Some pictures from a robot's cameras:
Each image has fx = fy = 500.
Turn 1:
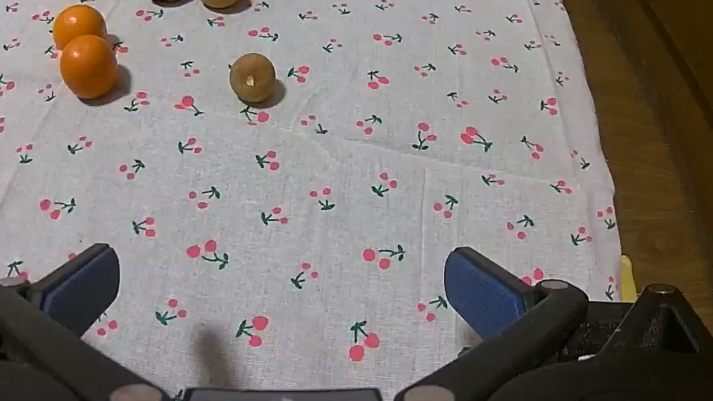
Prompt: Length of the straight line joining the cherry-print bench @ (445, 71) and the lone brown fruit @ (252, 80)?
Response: roughly 0.126 metres

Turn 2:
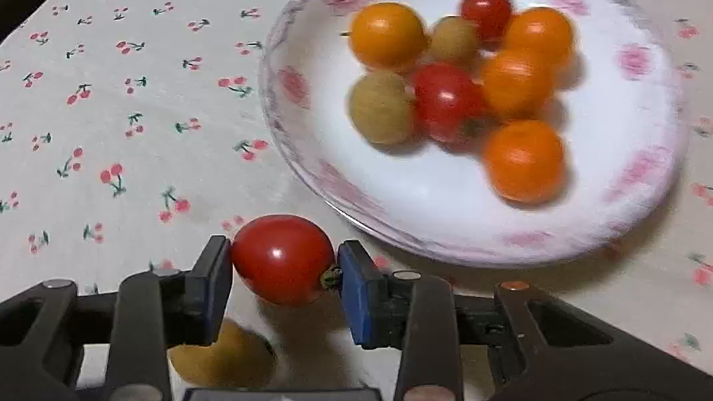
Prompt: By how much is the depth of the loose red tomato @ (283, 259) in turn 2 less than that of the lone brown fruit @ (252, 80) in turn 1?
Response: 0.135 metres

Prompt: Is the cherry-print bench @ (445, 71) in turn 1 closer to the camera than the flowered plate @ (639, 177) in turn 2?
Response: no

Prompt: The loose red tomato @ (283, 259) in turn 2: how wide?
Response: roughly 0.028 metres

